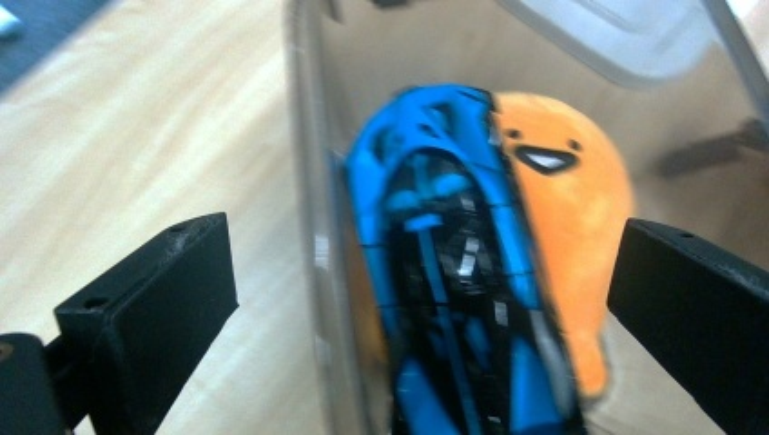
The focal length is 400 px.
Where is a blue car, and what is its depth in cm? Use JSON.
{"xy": [481, 377], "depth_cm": 12.5}
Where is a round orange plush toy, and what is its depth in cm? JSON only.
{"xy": [570, 173], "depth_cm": 16.5}
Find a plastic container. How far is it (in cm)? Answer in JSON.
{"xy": [369, 49], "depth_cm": 29.9}
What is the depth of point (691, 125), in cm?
27.2
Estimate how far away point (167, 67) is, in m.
0.301
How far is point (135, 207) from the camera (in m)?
0.270
